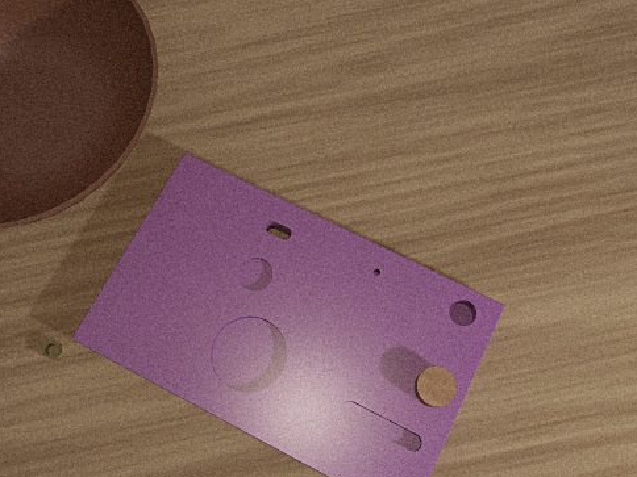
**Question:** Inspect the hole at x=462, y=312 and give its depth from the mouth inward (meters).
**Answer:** About 0.010 m.

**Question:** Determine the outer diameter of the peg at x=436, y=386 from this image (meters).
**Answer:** About 0.021 m.

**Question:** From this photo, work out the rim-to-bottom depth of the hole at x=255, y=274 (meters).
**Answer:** About 0.003 m.

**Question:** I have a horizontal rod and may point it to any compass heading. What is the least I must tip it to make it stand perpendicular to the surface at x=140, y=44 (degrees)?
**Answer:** About 28 deg.

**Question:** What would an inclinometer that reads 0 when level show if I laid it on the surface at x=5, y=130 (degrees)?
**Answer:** About 0 deg.

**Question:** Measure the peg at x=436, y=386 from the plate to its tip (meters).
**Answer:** About 0.011 m.

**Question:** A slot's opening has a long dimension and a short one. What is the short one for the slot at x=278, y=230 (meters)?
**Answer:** About 0.008 m.

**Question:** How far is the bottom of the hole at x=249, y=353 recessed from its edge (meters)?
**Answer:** About 0.004 m.

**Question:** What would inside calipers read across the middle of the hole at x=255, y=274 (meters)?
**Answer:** About 0.020 m.

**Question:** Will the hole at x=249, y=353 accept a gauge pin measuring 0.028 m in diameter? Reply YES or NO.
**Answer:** YES.

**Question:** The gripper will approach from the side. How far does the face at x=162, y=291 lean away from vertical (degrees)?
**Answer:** About 90 deg.

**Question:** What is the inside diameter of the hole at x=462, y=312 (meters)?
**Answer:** About 0.015 m.

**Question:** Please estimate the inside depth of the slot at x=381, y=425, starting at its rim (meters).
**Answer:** About 0.006 m.

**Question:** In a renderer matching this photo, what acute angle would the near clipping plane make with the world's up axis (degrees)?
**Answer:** About 72 deg.

